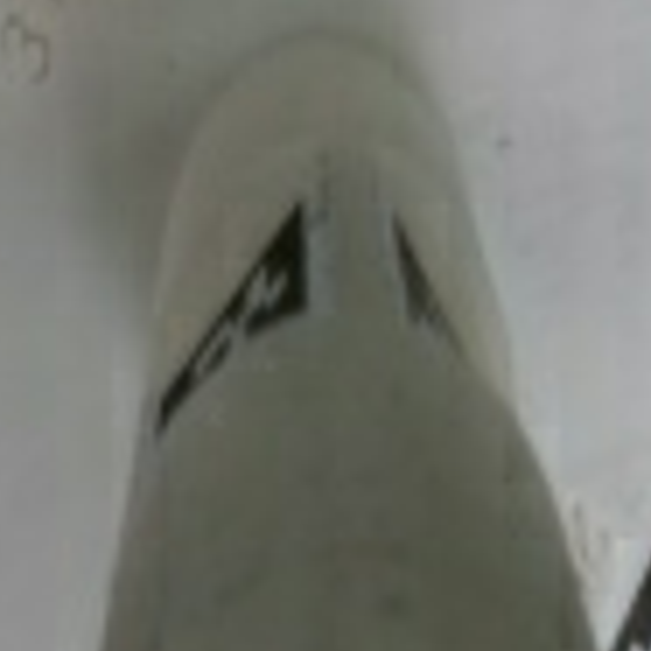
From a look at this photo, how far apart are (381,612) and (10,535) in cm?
9.3

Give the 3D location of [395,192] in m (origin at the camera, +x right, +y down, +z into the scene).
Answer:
(0.007, -0.007, 0.111)

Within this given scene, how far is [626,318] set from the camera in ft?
0.492

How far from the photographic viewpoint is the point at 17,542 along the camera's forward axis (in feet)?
0.496

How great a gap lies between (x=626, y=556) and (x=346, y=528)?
0.093 m

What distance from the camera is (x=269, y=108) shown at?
133 mm

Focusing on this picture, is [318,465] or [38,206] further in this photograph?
[38,206]

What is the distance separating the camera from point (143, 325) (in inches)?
5.76

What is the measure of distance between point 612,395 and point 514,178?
0.075 ft

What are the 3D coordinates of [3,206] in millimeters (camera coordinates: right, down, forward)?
(-42, -9, 142)

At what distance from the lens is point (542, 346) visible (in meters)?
0.150

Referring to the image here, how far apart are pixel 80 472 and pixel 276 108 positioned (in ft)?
0.137

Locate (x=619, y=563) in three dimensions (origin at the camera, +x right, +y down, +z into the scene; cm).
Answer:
(4.1, 1.9, 15.8)

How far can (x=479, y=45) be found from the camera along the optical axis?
141mm

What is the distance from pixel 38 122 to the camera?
0.459ft

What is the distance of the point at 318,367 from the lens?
85 mm

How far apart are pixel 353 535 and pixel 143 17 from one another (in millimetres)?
74

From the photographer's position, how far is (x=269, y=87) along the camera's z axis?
0.135 metres
